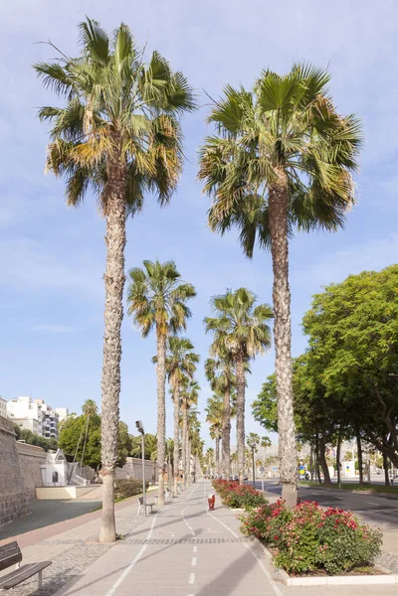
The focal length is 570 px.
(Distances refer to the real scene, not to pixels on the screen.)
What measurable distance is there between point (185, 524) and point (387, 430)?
29.0 meters

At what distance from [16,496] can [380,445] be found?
2781cm

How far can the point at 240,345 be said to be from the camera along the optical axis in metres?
34.9

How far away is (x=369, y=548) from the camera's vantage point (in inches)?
419

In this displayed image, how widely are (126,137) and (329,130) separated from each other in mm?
6300

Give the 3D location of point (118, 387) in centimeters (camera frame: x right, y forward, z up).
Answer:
(-242, 1728, -272)

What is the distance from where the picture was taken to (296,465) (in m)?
13.6

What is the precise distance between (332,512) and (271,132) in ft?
30.9

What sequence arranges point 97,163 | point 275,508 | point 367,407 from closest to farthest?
point 275,508
point 97,163
point 367,407

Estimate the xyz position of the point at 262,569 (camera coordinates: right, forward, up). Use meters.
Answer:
(1.27, 11.45, -5.45)

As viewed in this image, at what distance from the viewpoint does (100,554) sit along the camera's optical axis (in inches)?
571

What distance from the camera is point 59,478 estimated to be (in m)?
79.6

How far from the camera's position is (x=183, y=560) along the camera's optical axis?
13023 mm

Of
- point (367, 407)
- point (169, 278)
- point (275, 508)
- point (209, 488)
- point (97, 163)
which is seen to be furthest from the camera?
point (209, 488)

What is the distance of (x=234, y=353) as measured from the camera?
35875 millimetres

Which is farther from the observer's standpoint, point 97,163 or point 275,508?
point 97,163

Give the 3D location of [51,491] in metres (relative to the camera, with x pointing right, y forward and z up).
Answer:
(-17.98, 69.56, -23.55)

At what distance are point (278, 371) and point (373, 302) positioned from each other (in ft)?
64.5

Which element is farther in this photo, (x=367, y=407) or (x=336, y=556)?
(x=367, y=407)

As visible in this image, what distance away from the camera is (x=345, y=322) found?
114ft

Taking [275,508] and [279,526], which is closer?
[279,526]

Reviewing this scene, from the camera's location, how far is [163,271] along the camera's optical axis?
35406 millimetres

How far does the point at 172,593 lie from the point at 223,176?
1115 centimetres
